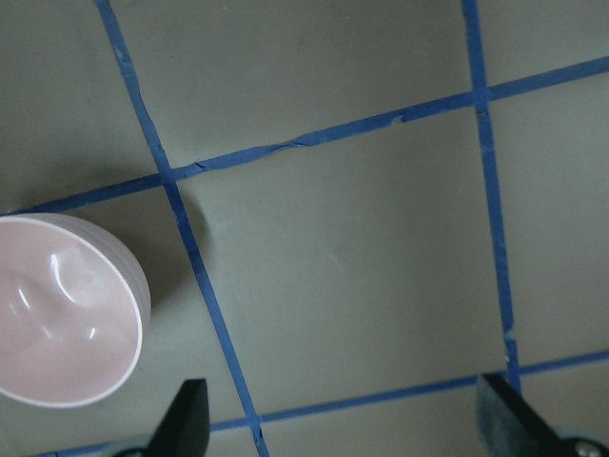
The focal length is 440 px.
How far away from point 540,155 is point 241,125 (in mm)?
219

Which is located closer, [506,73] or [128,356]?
[506,73]

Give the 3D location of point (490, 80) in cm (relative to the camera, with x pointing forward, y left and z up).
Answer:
(30.4, -12.5, 10.0)

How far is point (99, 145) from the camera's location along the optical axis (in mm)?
329

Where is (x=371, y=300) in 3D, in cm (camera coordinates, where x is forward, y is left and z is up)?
(36.2, -5.0, -6.2)

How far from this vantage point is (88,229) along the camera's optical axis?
0.985 ft

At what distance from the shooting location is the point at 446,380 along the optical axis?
1.262 feet

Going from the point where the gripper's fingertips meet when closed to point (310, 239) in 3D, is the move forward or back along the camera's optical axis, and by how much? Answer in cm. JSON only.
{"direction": "forward", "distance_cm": 18.6}

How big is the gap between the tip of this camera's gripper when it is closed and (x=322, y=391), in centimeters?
25.0

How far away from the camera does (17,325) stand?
1.163ft

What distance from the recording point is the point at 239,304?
36.8cm

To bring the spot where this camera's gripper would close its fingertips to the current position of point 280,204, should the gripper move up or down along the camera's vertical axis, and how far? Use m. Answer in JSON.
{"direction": "up", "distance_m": 0.076}

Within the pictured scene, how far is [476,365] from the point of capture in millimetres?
378

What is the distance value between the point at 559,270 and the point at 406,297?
0.399 ft

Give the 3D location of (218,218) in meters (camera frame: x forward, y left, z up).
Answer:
(0.344, 0.072, 0.006)

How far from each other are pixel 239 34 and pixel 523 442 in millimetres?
284

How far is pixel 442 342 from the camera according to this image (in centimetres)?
37.2

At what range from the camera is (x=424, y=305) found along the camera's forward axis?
36.1 cm

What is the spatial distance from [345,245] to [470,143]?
0.119 metres

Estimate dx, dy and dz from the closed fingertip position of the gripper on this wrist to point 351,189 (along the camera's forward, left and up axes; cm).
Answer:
(17.3, -2.0, 8.7)

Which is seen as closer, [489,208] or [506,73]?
[506,73]

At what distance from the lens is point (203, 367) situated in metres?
0.390

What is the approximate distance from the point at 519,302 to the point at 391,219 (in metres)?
0.128

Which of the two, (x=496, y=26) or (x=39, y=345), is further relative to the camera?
(x=39, y=345)

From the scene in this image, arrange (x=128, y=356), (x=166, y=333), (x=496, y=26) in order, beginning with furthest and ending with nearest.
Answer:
(x=166, y=333)
(x=128, y=356)
(x=496, y=26)

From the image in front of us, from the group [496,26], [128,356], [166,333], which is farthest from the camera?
[166,333]

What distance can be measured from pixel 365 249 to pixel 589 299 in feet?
0.612
